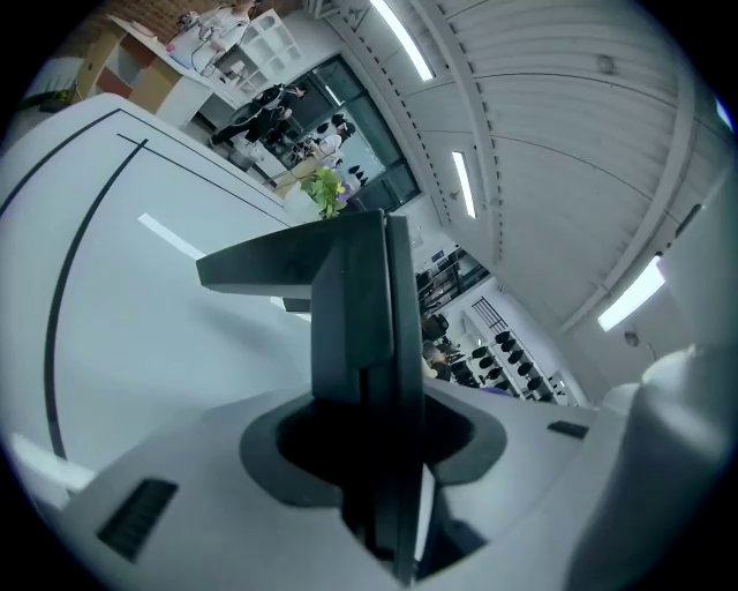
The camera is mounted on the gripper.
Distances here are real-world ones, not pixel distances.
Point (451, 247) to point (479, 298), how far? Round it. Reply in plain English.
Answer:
About 3.8 m apart.
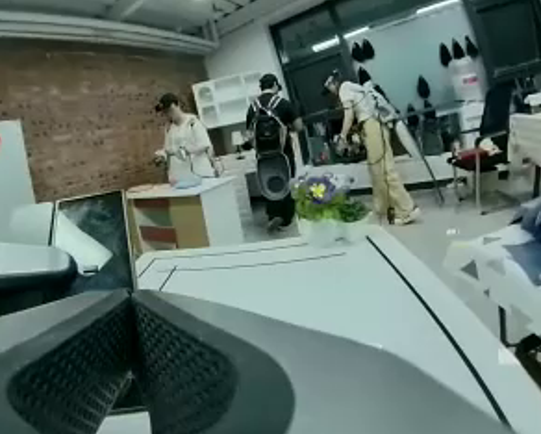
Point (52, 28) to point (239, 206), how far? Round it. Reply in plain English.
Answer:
About 2.8 m apart.
